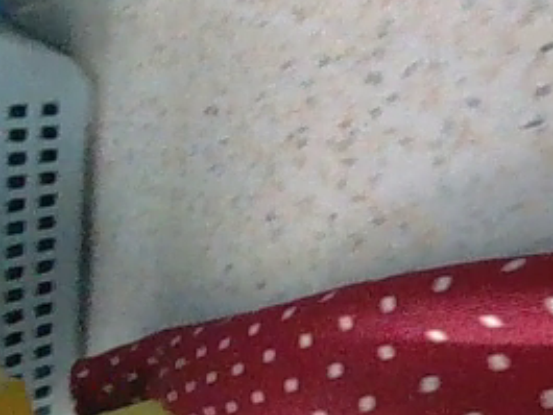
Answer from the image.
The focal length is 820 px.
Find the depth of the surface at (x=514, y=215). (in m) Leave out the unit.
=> 0.151
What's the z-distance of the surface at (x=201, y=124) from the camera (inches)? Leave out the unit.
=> 11.2
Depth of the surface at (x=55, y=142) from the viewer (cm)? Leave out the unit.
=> 38.5
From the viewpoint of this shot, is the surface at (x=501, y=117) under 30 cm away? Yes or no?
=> yes
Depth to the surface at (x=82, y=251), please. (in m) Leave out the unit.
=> 0.425
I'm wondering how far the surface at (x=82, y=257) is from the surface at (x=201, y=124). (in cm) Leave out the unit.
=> 16.5
